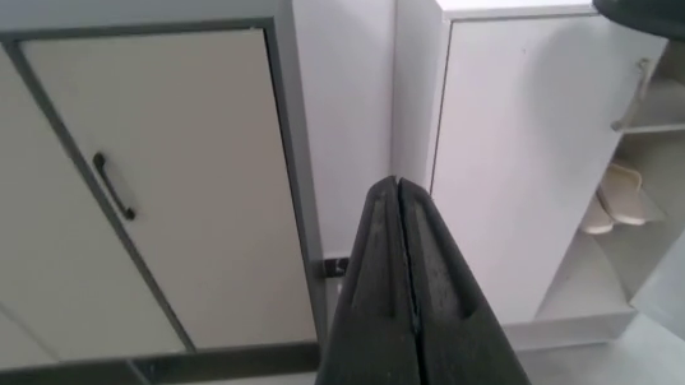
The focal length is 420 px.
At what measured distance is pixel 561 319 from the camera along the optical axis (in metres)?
0.819

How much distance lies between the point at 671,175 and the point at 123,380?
3.726ft

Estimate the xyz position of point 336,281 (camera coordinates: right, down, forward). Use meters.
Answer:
(-0.016, 0.232, 1.078)

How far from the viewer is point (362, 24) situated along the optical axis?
0.683 meters

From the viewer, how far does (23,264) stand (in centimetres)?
61.4

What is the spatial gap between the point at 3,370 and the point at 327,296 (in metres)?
0.651

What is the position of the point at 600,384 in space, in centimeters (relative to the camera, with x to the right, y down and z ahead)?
(55.8, 41.6, 85.1)

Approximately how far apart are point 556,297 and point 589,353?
0.618 ft

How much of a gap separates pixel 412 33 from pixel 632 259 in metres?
0.666

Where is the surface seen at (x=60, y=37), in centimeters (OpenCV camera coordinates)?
(-26.9, -14.8, 41.6)

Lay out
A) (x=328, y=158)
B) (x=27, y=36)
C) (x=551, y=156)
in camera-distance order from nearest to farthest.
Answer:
(x=27, y=36) → (x=551, y=156) → (x=328, y=158)

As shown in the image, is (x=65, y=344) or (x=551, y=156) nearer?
(x=551, y=156)

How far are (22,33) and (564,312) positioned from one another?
0.951m

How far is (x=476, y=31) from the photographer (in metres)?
0.423

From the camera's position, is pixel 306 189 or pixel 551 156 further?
pixel 306 189

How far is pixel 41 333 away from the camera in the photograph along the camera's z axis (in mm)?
729

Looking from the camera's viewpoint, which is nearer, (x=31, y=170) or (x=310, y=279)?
(x=31, y=170)

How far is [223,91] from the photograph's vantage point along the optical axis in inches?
18.01

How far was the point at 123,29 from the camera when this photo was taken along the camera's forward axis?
413mm

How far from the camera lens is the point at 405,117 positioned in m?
0.654

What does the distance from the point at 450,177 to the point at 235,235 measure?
12.30 inches

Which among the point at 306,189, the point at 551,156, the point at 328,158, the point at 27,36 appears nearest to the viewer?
the point at 27,36

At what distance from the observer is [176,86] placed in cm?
45.1
